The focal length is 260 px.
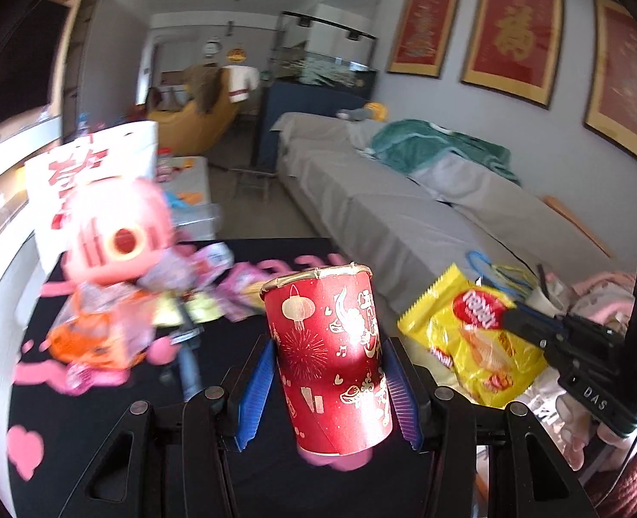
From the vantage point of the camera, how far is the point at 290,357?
0.106 m

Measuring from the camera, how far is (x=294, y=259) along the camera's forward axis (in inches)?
18.93

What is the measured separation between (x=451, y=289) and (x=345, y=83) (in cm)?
259.8

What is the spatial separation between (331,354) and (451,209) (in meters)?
1.380

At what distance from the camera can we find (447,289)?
18.2 cm

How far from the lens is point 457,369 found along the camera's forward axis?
163 millimetres

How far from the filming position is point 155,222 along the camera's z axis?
1.091ft

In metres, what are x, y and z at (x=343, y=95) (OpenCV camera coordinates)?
(0.214, -1.489, 2.064)

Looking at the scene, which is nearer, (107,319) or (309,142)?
(107,319)

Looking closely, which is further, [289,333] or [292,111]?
[292,111]

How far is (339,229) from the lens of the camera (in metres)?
1.244

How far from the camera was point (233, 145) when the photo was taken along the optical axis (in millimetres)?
2976

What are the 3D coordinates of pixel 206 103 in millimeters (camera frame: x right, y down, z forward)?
(-792, -1099, 1512)

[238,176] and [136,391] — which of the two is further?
[238,176]

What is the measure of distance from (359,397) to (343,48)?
3692mm

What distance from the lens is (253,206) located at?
5.833 feet

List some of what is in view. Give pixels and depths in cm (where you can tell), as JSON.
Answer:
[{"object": "red cup", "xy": [330, 360], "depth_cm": 10.0}, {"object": "black tabletop", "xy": [91, 412]}, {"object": "pink toy", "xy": [117, 240], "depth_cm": 28.9}, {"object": "orange packet", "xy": [91, 335]}]

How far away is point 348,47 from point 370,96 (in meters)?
1.003
